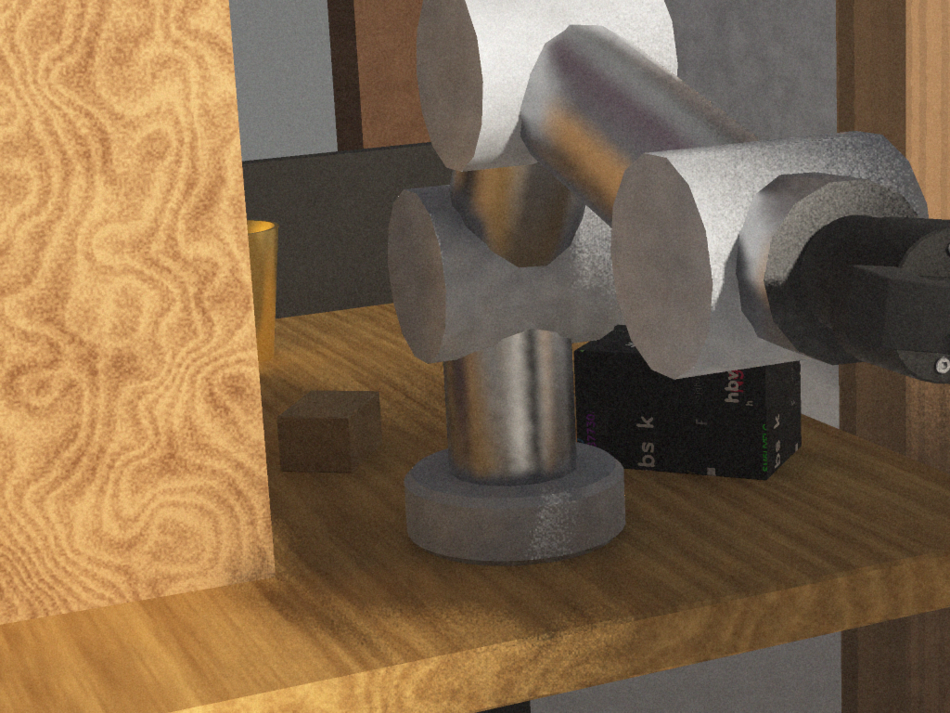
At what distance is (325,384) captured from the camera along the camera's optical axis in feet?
4.294

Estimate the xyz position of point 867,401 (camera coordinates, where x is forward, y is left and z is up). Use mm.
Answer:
(2054, -428, -49)

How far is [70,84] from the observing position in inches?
33.45

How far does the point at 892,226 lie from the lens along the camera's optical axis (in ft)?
1.933

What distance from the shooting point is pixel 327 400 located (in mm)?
1130

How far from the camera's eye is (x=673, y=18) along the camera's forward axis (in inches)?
197.34

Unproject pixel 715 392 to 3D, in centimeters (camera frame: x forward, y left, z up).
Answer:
(104.3, -13.3, -2.0)

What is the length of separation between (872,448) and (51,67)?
520 millimetres

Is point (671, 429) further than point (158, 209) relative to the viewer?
Yes

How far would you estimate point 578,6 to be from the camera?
0.833 m

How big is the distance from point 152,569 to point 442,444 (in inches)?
10.99

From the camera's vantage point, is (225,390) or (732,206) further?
(225,390)

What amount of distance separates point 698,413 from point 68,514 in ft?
1.174

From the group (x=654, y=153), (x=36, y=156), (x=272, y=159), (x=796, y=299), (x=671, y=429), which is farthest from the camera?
(x=272, y=159)

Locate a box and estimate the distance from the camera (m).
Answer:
(686, 413), 1.053 m

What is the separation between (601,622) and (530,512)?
0.087m

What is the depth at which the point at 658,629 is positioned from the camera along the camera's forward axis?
0.861m

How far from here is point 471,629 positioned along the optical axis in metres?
0.850
